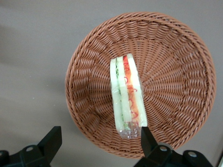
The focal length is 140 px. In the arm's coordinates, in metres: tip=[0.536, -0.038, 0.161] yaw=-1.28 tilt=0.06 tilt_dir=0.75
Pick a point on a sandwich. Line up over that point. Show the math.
Sandwich: at (127, 97)
Where the gripper would land: (108, 100)
Offset right in the image ~ 0.036 m
Offset up in the image ~ 0.025 m
Image right, in the arm's axes = (cos(yaw), sin(yaw)) = (cos(-1.28), sin(-1.28)) = (0.287, -0.958)
Image up, in the arm's axes = (-sin(yaw), cos(yaw)) = (0.958, 0.287)
Move = offset right * image right + offset up * image up = 0.036 * (0.287, -0.958) + 0.025 * (0.958, 0.287) = (0.034, -0.027) m
Target = tip + move = (0.536, -0.038) + (0.034, -0.027) = (0.570, -0.065) m
Length of the move = sqrt(0.034**2 + (-0.027)**2) = 0.043 m
Lined up already (within 0.02 m)? 0.043 >= 0.02, so no
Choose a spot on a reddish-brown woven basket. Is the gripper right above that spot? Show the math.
Reddish-brown woven basket: at (174, 69)
Where the gripper would land: (108, 100)
Offset right in the image ~ 0.146 m
Offset up in the image ~ 0.069 m
Image right, in the arm's axes = (cos(yaw), sin(yaw)) = (cos(-1.28), sin(-1.28)) = (0.287, -0.958)
Image up, in the arm's axes = (-sin(yaw), cos(yaw)) = (0.958, 0.287)
Move = offset right * image right + offset up * image up = 0.146 * (0.287, -0.958) + 0.069 * (0.958, 0.287) = (0.108, -0.120) m
Target = tip + move = (0.536, -0.038) + (0.108, -0.120) = (0.644, -0.158) m
Length of the move = sqrt(0.108**2 + (-0.120)**2) = 0.161 m
Lined up (within 0.02 m)? 0.161 >= 0.02, so no
